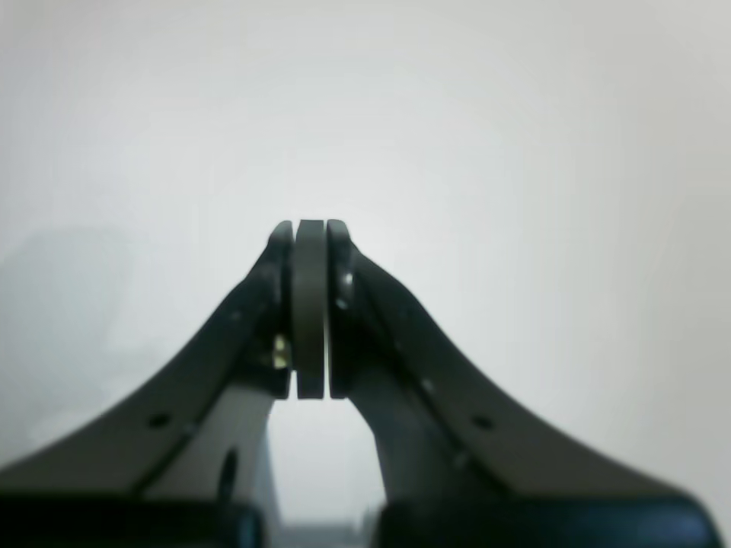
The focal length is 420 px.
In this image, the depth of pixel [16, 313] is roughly 7.1 in.
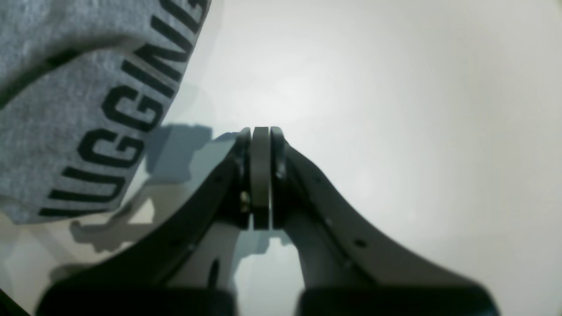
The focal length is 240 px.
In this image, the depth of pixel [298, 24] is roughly 5.4 in.
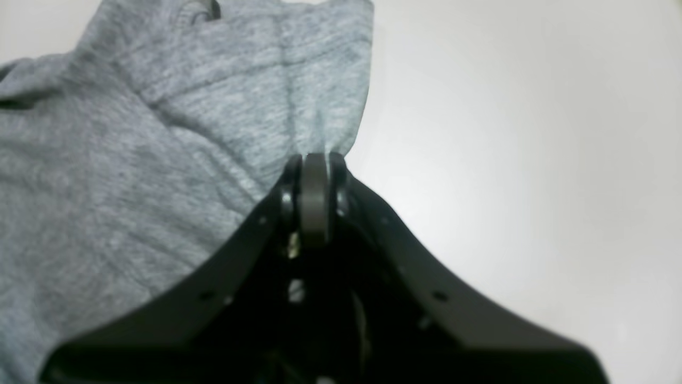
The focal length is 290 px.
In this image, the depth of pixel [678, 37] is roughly 4.4 in.
